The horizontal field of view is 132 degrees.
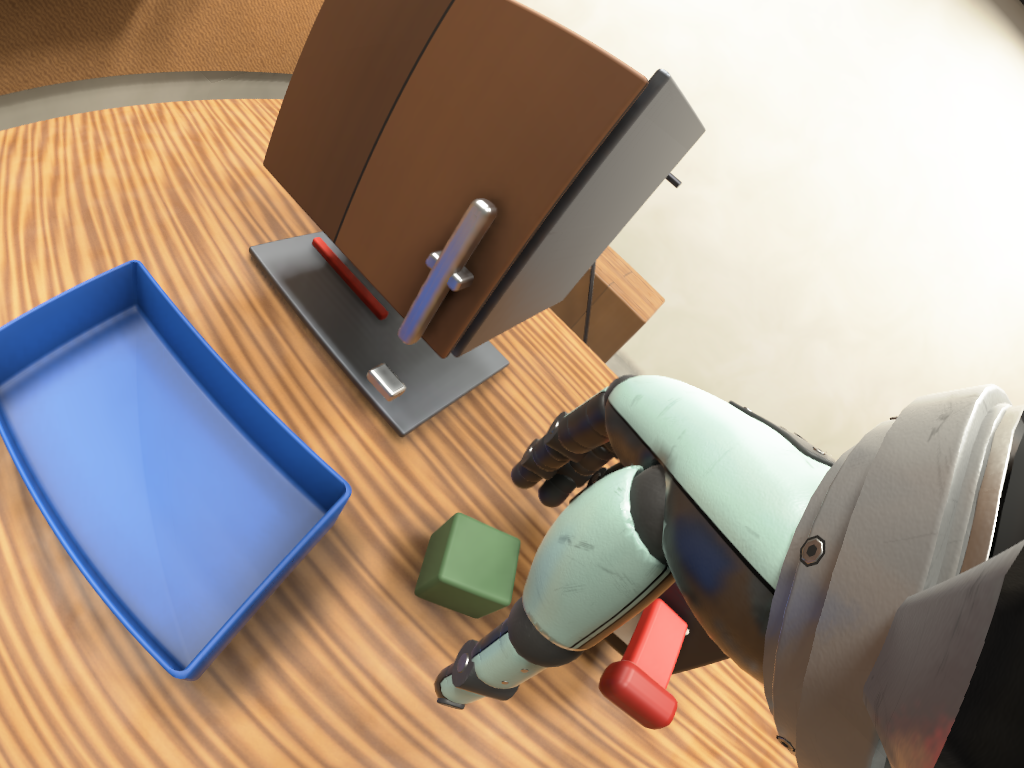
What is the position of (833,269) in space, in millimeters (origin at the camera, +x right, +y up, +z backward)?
(1471, 524, -1618)

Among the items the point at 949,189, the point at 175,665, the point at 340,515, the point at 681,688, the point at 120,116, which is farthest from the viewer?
the point at 949,189

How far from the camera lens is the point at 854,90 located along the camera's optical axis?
123.3 centimetres

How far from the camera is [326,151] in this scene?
274mm

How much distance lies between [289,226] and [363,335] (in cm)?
19.2

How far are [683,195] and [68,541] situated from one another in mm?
2235

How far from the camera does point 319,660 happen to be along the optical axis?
0.734ft

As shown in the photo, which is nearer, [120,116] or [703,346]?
[120,116]

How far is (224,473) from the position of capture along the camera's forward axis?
258 millimetres

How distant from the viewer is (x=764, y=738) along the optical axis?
343 mm

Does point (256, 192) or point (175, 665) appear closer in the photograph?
point (175, 665)

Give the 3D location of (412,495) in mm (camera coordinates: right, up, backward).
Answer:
(-80, -89, -342)

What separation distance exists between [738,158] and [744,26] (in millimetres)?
671

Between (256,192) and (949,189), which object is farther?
(949,189)

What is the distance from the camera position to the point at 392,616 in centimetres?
27.0

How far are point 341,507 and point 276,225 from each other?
364 mm

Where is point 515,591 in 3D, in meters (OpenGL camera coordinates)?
(0.003, -0.169, -0.335)

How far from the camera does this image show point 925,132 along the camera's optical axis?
3.668 ft

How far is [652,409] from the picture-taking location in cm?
10.3

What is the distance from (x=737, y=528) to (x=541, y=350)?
51.8 cm

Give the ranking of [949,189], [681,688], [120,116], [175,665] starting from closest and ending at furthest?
[175,665] → [681,688] → [120,116] → [949,189]

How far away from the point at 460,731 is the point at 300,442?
22.3cm

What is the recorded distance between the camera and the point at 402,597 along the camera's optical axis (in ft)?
0.930
